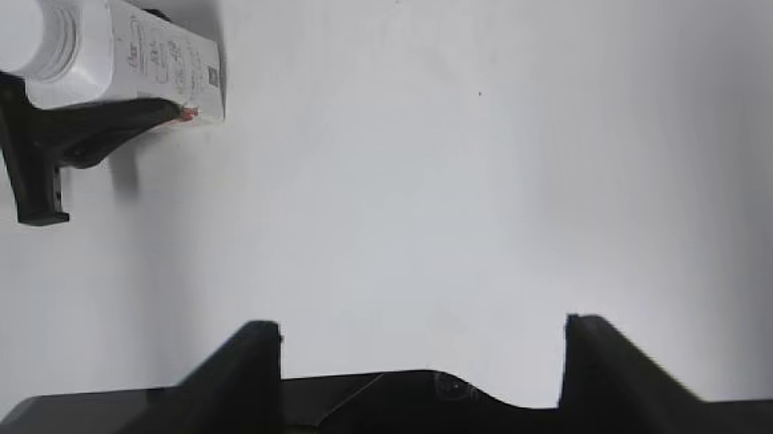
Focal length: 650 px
To line the hand up with the bottle at (x=127, y=55), how far left or right, and how far up or down? Use a full sentence.
Answer:
Pointing the fingers straight at the bottle at (x=127, y=55) calls for a shift of 155 millimeters left and 12 millimeters up.
With 100 millimeters more along my pointing direction, would I still be short of the bottle at (x=127, y=55)?
Answer:
Yes
